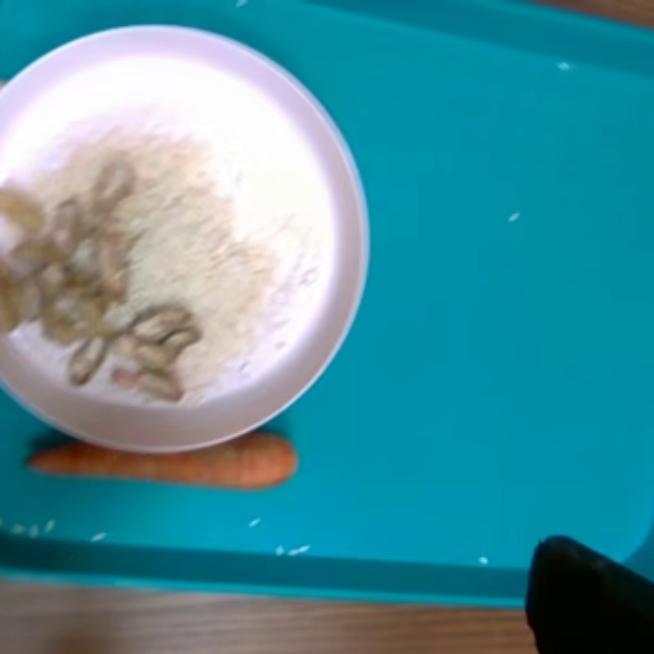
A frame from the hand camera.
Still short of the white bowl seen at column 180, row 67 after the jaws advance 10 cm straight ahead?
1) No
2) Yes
2) Yes
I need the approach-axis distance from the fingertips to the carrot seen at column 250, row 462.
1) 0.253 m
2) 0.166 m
2) 0.166 m
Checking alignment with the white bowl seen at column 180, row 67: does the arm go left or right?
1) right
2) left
2) left
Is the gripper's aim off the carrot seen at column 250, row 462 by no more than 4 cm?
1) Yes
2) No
2) No
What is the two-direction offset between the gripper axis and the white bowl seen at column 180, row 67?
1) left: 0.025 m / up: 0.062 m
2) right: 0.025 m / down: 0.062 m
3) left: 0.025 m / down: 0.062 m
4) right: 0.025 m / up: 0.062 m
1) left: 0.025 m / up: 0.062 m
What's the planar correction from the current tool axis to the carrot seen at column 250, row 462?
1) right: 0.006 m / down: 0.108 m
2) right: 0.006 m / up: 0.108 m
1) right: 0.006 m / down: 0.108 m
